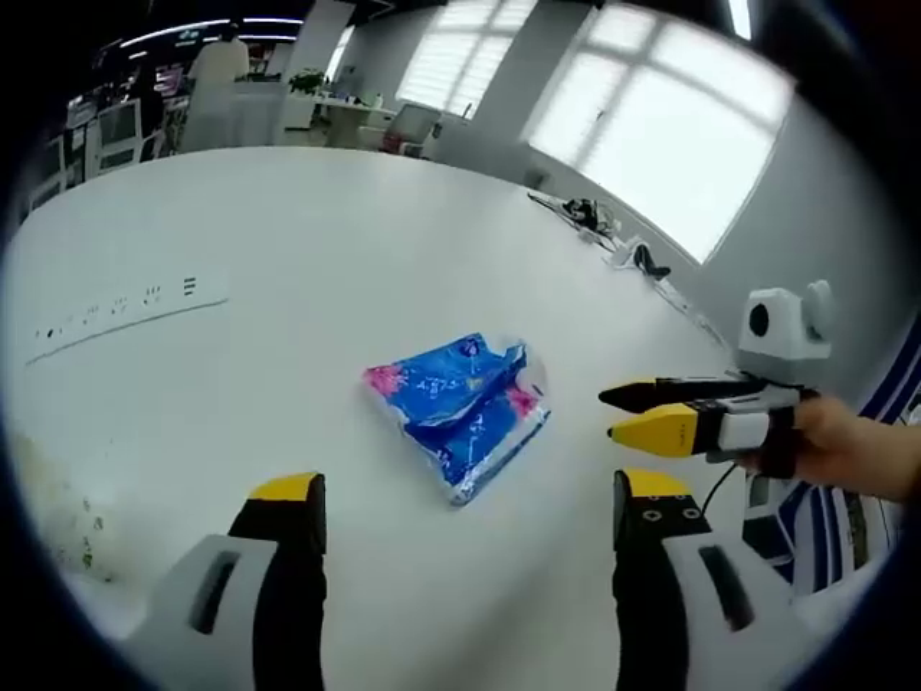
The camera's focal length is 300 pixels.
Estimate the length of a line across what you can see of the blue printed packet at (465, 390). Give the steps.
Physical size ~ 10.6 cm
Edge pixels: (435, 348), (513, 457)
Size in the image = sqrt((513 - 435)**2 + (457 - 348)**2) = 134 px
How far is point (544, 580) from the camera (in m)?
0.150
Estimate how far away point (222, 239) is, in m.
0.241
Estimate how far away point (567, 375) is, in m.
0.320
